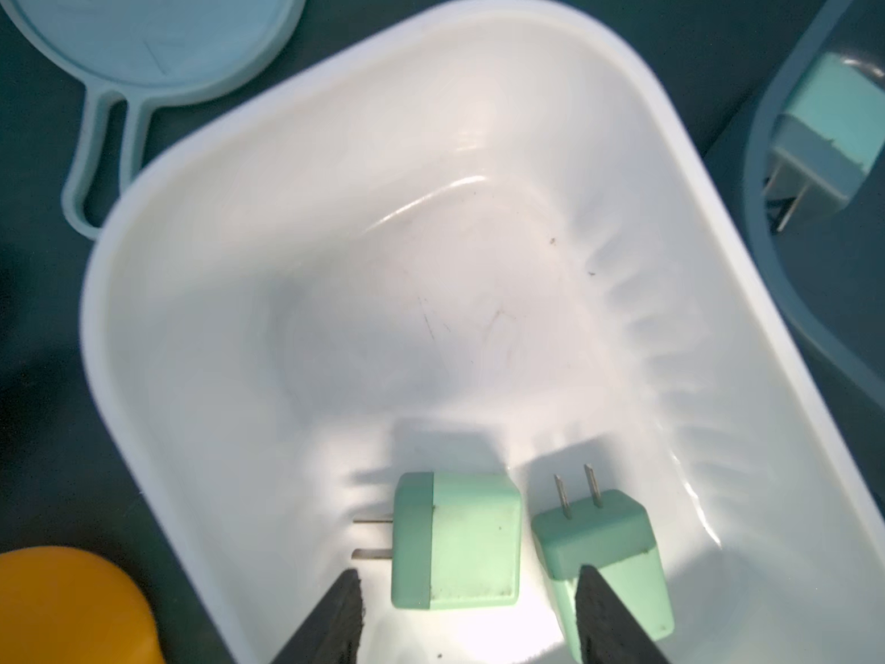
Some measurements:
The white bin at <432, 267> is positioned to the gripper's left.
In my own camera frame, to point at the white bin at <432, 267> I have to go up.
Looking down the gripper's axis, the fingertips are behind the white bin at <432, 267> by 91 millimetres.
